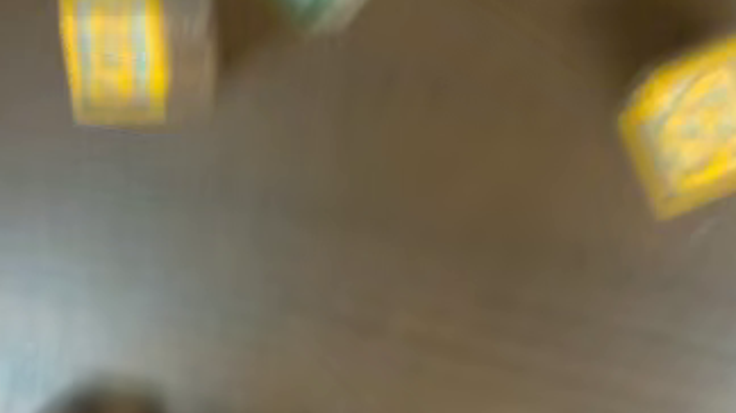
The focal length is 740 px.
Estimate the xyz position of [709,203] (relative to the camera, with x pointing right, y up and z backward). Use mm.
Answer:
(101, 1, -210)

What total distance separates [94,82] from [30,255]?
0.095 m

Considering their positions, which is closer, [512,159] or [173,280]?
[512,159]

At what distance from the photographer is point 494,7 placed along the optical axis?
21.4cm

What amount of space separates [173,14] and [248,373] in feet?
0.420

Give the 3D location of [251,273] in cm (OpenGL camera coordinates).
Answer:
(-4.0, -2.3, -26.0)

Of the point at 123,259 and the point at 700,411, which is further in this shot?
the point at 123,259

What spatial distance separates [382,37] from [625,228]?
94 mm

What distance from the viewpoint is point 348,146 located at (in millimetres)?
238

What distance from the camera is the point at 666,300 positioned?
0.725ft

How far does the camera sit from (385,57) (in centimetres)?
22.7

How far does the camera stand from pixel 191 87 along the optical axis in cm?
22.8

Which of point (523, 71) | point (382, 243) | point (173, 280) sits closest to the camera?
point (523, 71)

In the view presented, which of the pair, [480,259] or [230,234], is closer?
[480,259]

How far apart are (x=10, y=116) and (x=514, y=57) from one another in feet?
0.579

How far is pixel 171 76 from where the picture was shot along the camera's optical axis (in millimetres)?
217

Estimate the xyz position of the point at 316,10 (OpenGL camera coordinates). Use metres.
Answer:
(-0.013, 0.054, -0.207)

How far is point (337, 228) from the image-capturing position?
0.809 feet

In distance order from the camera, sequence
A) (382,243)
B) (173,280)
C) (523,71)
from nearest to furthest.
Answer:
1. (523,71)
2. (382,243)
3. (173,280)

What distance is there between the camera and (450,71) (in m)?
0.222

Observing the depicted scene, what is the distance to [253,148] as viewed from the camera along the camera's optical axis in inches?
9.74

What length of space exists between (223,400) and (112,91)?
121mm

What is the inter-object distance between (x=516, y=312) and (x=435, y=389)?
41mm
